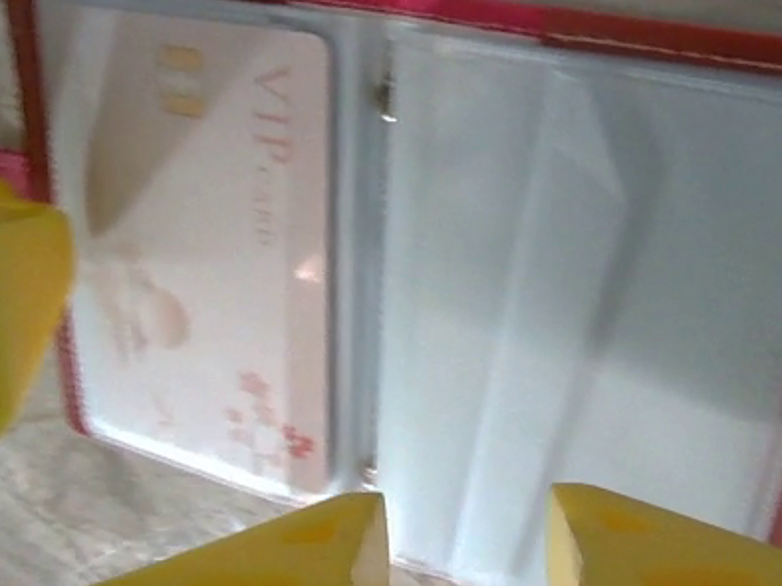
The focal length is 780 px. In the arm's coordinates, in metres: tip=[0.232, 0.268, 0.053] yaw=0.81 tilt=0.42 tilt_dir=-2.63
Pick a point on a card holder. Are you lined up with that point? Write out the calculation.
Card holder: at (459, 255)
Where the gripper would land: (549, 390)
Gap right in the image ≈ -0.014 m
Gap up in the image ≈ 0.022 m
Image right, in the arm's axes = (cos(yaw), sin(yaw)) = (cos(0.81), sin(0.81)) = (0.689, 0.724)
Image up, in the arm's axes = (-sin(yaw), cos(yaw)) = (-0.724, 0.689)
Move = gap right × image right + gap up × image up = -0.014 × (0.689, 0.724) + 0.022 × (-0.724, 0.689) = (-0.026, 0.005) m
Target = tip + move = (0.232, 0.268) + (-0.026, 0.005) = (0.206, 0.273) m
Length of the move = √((-0.026)² + 0.005²) = 0.026 m
Lined up (within 0.02 m)? 0.026 ≥ 0.02, so no
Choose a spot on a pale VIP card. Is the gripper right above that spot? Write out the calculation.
Pale VIP card: at (193, 146)
Where the gripper would land: (549, 390)
Gap right in the image ≈ -0.061 m
Gap up in the image ≈ 0.035 m
Image right, in the arm's axes = (cos(yaw), sin(yaw)) = (cos(0.81), sin(0.81)) = (0.689, 0.724)
Image up, in the arm's axes = (-sin(yaw), cos(yaw)) = (-0.724, 0.689)
Move = gap right × image right + gap up × image up = -0.061 × (0.689, 0.724) + 0.035 × (-0.724, 0.689) = (-0.067, -0.020) m
Target = tip + move = (0.232, 0.268) + (-0.067, -0.020) = (0.165, 0.248) m
Length of the move = √((-0.067)² + (-0.020)²) = 0.070 m
Lined up (within 0.02 m)? 0.070 ≥ 0.02, so no
